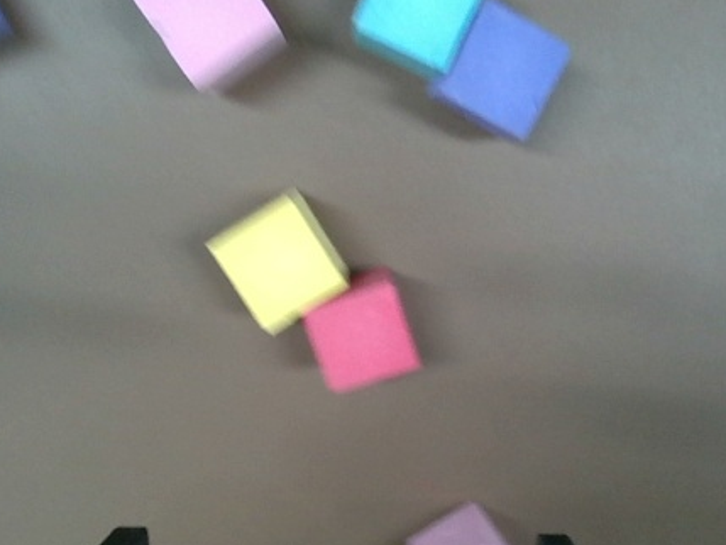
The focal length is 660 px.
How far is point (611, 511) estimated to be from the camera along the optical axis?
50.9 cm

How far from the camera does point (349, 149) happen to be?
45.3 cm

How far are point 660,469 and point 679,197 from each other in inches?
8.45

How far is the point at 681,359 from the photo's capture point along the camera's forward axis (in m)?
0.49

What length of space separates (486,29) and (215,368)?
0.29 m

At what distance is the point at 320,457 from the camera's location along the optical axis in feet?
1.63

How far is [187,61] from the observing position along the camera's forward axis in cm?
38.3

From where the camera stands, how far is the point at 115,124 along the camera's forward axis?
17.63 inches

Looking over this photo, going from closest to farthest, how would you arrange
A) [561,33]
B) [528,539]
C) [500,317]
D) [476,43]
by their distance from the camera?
[476,43] < [561,33] < [500,317] < [528,539]

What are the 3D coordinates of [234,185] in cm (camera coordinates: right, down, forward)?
(-8.8, -5.9, 45.7)

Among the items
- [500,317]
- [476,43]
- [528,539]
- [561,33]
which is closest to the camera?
[476,43]

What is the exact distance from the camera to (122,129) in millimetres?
449

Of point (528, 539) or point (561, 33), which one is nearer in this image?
point (561, 33)

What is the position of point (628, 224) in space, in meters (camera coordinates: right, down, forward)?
(0.190, -0.034, 0.466)

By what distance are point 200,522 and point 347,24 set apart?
1.250 feet

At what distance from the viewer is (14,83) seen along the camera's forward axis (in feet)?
1.45

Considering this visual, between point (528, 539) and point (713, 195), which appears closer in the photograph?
point (713, 195)

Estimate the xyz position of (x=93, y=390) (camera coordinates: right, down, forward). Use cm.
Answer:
(-19.8, 8.7, 48.3)

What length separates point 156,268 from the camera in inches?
18.36

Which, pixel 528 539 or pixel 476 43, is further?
pixel 528 539

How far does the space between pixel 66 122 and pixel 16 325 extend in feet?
0.49

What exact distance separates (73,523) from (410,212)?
35.4 centimetres

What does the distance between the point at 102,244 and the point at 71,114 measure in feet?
0.29
